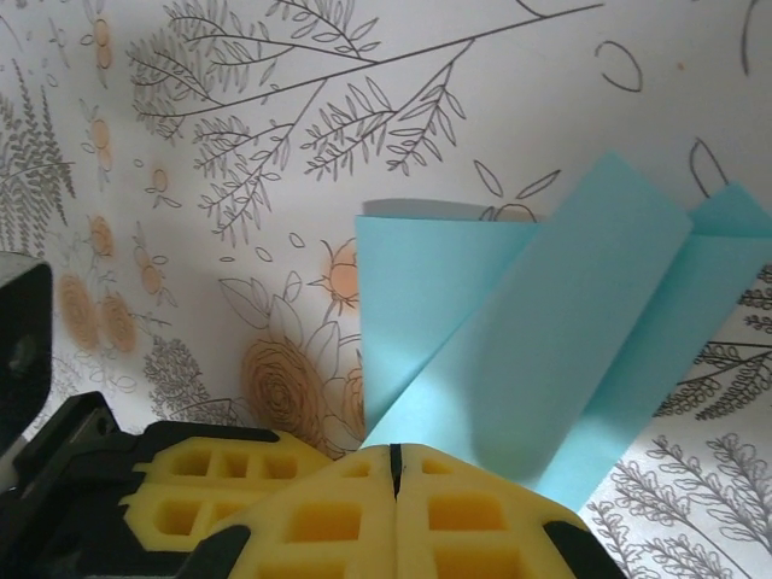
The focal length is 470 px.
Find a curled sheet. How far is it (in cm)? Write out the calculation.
Location: (526, 344)
Endpoints: (359, 275), (694, 355)
Size in the image = √((694 - 359)² + (355 - 275)²) = 344 px
Real size ≈ 7.6 cm
Distance = focal length × real size / size in the image = 470 × 7.6 / 344 = 10.4 cm
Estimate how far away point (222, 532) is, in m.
0.06
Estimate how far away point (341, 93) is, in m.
0.12
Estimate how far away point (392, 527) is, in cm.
6.2
